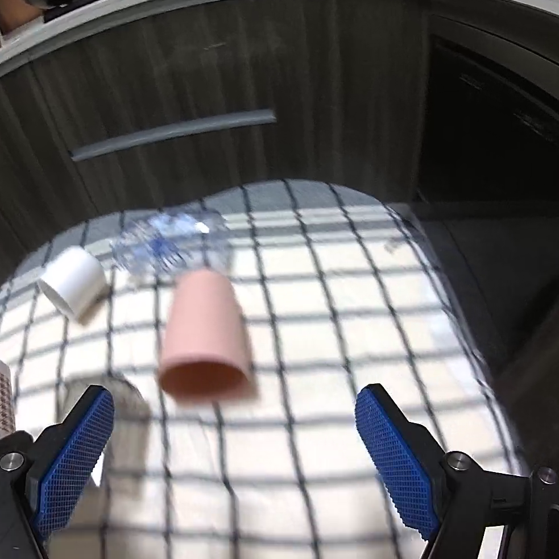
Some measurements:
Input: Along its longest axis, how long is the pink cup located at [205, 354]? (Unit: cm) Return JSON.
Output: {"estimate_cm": 11.9}
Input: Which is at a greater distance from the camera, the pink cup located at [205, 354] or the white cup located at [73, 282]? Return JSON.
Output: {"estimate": "white cup"}
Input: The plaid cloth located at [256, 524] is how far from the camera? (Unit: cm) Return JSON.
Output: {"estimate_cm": 22.4}
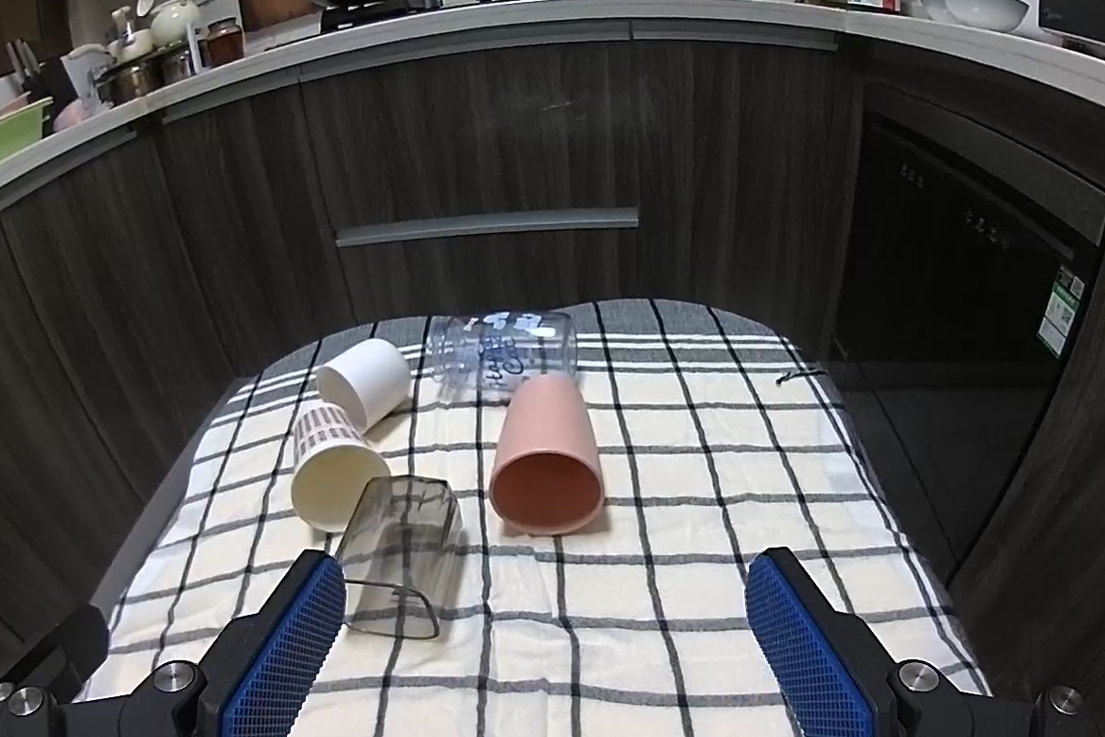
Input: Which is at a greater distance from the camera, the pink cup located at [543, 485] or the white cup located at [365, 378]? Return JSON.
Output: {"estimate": "white cup"}
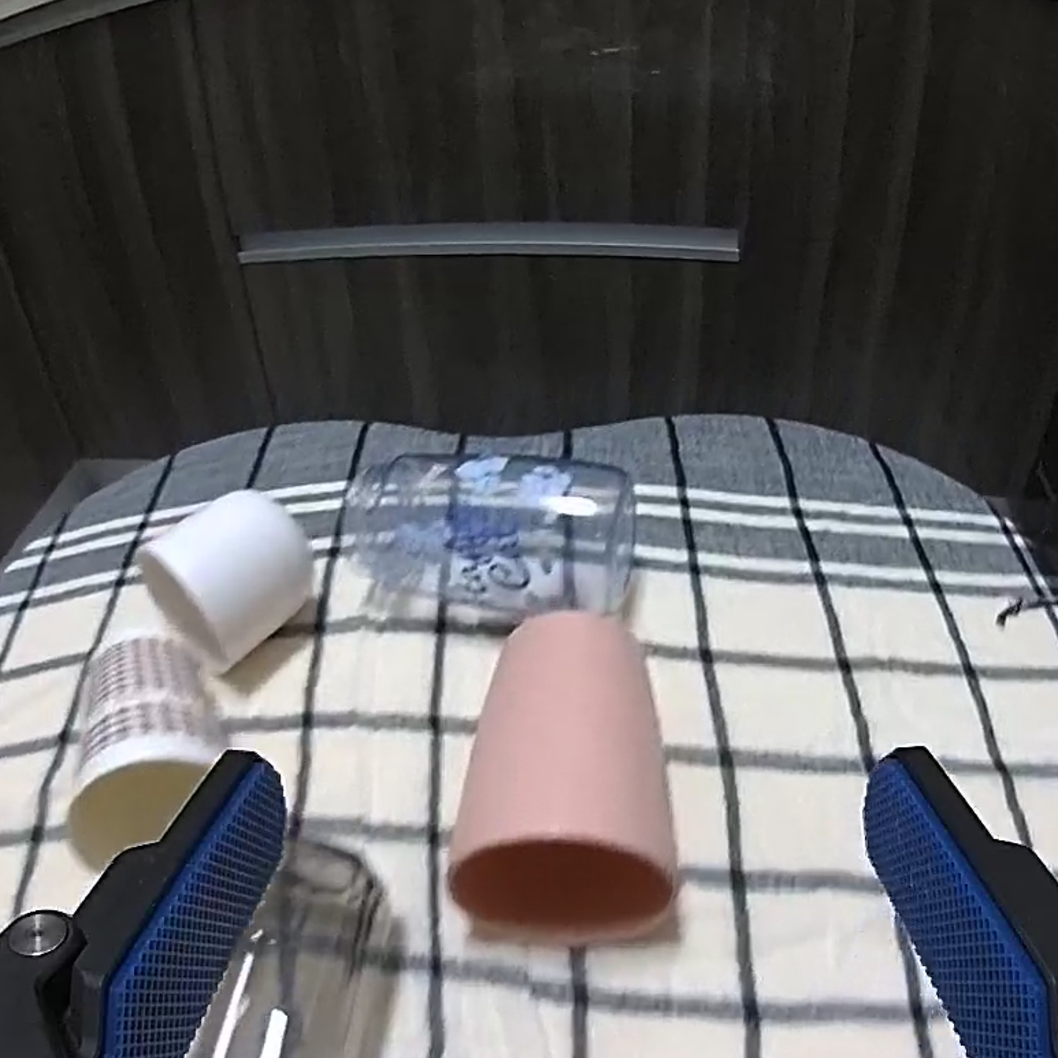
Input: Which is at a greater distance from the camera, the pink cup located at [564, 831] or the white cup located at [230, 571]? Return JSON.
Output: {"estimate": "white cup"}
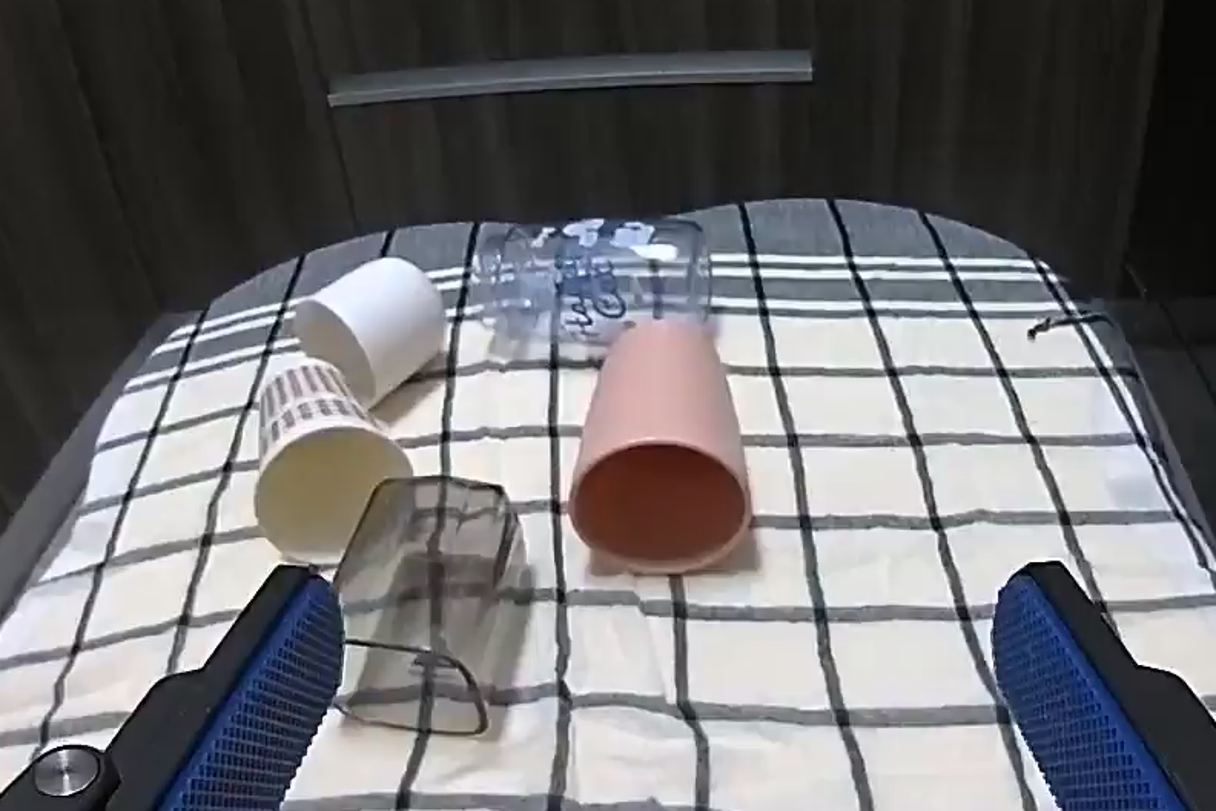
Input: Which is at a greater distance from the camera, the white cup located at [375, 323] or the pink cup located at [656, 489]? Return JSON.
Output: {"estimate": "white cup"}
